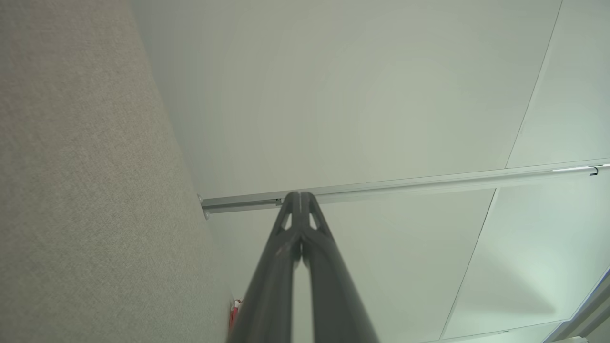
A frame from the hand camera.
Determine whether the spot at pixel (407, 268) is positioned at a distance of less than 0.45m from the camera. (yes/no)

no

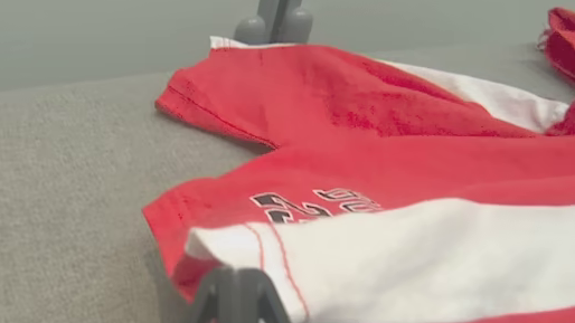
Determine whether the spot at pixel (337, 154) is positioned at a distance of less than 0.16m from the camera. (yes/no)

no

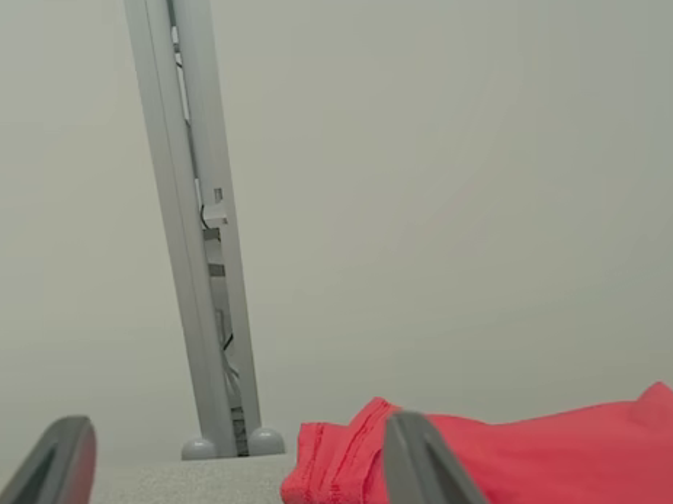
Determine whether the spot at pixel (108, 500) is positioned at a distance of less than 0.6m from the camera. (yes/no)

yes

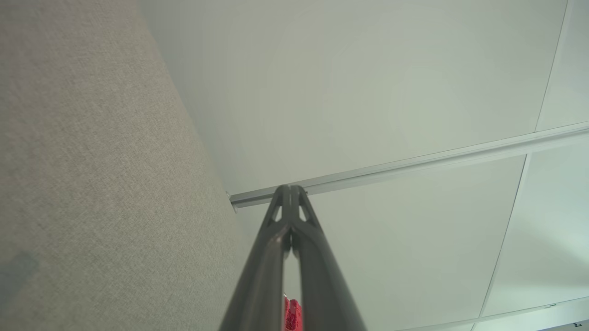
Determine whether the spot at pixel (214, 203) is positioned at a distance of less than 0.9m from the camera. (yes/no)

yes

